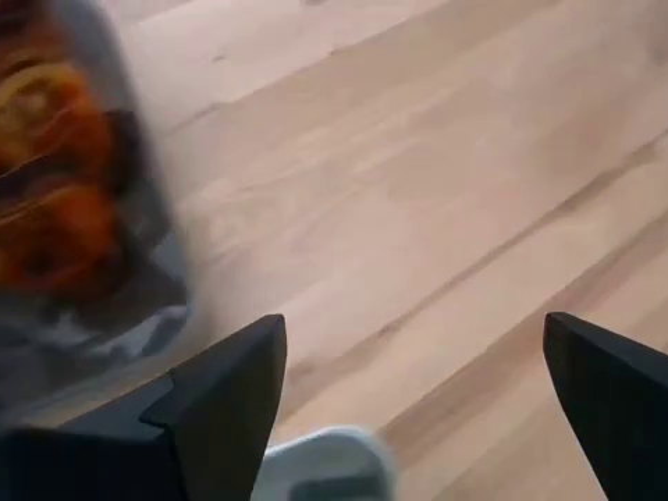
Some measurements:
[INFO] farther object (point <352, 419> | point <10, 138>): point <352, 419>
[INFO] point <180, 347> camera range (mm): 269
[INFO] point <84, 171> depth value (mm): 243
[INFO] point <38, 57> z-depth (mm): 221
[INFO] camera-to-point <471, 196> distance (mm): 309
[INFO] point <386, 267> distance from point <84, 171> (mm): 177
